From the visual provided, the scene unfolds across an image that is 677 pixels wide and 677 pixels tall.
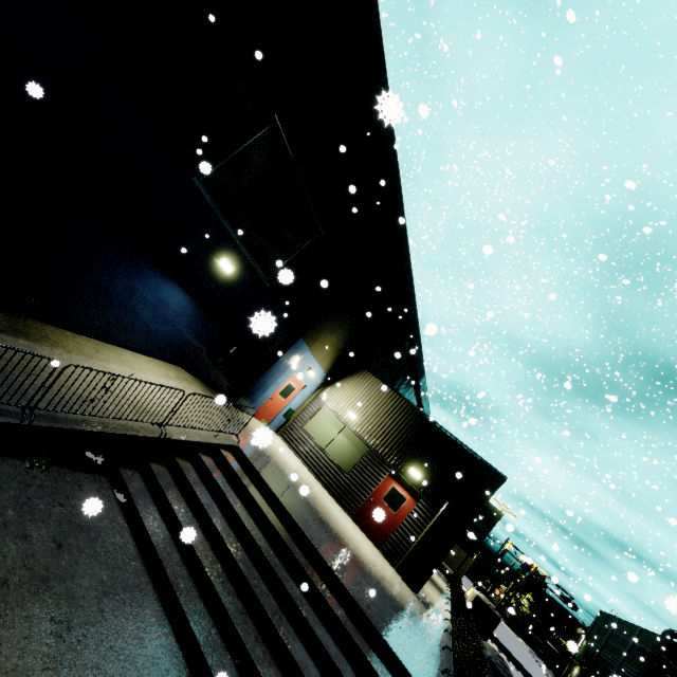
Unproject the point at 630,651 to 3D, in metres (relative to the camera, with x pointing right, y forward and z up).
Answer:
(43.26, 50.06, -46.23)

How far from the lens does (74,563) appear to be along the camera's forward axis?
4246 mm

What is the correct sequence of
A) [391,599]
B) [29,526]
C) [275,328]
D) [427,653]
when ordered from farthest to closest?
[275,328] → [391,599] → [427,653] → [29,526]

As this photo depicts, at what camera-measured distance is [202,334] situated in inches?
406

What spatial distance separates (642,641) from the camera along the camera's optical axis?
49.2 metres

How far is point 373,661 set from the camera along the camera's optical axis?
5.54 meters

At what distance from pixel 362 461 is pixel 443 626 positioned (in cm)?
574

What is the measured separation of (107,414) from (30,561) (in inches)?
104

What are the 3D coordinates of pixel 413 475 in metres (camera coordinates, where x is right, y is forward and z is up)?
(2.91, 13.20, -5.34)

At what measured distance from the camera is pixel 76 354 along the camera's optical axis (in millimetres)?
7102

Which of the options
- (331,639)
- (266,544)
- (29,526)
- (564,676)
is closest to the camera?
(29,526)

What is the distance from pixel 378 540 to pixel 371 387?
6.04m

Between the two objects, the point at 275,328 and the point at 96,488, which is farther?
the point at 275,328

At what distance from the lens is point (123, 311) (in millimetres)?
8328

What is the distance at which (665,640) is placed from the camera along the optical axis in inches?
1711

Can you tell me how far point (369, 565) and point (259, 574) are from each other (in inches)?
183

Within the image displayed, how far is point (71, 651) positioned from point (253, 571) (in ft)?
9.56

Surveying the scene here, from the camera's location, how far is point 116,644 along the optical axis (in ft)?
12.7

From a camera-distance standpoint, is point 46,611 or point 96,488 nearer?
point 46,611

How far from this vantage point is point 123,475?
6.07 m

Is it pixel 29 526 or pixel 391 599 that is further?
pixel 391 599

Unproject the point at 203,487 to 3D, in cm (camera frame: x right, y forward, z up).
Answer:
(-281, 705, -309)

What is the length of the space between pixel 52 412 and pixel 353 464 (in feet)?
36.4
